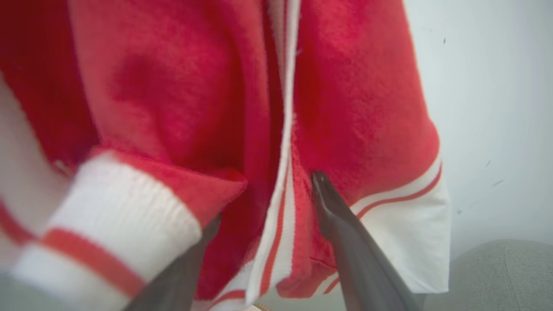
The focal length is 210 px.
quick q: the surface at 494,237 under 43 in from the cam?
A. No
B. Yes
B. Yes

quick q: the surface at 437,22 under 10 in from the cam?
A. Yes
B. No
B. No

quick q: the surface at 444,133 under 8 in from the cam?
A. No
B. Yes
A. No

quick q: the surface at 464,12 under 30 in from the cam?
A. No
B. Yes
B. Yes

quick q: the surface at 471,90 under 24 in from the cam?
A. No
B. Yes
B. Yes

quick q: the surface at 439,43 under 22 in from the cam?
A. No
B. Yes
B. Yes

